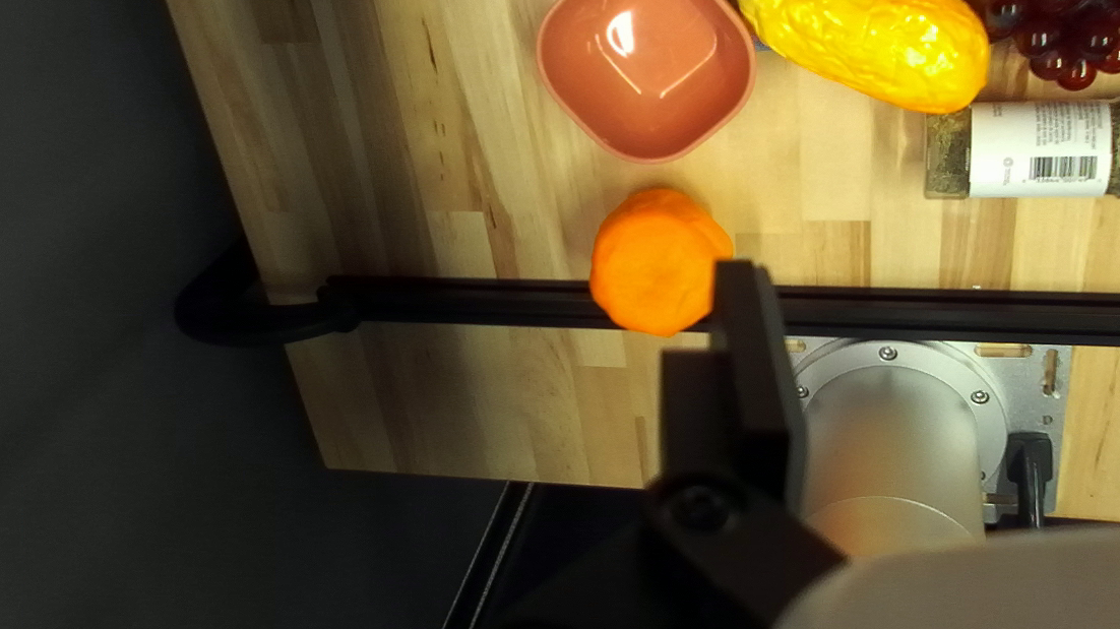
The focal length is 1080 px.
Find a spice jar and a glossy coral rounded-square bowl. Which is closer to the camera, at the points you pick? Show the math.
Spice jar: at (1095, 146), depth ≈ 46.1 cm
Glossy coral rounded-square bowl: at (641, 36), depth ≈ 51.4 cm
Compare the depths: 46.1 < 51.4
Closer to the camera: spice jar
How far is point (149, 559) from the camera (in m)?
0.62
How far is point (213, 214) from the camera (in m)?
0.67
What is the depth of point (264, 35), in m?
0.57
